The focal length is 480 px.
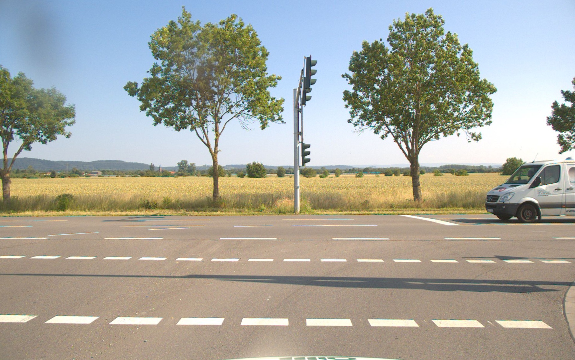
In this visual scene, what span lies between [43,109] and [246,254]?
30.5 metres

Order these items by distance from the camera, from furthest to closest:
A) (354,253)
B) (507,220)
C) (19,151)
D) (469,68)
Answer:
(19,151) → (469,68) → (507,220) → (354,253)

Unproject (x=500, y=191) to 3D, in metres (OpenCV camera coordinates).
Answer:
(7.97, 0.53, 18.45)

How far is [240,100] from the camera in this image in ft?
105

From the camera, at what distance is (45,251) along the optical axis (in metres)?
10.2

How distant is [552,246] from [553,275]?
3.84 m

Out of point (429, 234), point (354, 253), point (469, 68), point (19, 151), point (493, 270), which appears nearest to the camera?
point (493, 270)

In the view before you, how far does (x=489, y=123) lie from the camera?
1294 inches

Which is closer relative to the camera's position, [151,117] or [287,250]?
[287,250]

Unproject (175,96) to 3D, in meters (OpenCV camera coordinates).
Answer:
(-7.87, -5.15, 32.47)

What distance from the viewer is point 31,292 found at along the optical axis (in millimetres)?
6487

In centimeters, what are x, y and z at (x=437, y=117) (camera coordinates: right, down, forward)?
(1003, -396, 3349)

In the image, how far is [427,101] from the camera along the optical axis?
31448 millimetres

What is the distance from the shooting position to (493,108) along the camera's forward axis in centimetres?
3162

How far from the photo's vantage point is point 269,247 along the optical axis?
10957 millimetres

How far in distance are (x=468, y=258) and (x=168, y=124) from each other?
2905cm

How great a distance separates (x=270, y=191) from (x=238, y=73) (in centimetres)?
1142

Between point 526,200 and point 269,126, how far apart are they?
20183 millimetres

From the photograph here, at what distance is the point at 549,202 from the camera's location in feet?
58.9

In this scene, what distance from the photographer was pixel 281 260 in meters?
9.15

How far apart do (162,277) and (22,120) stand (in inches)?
1150

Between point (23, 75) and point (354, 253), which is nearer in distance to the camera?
point (354, 253)

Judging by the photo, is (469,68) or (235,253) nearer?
(235,253)
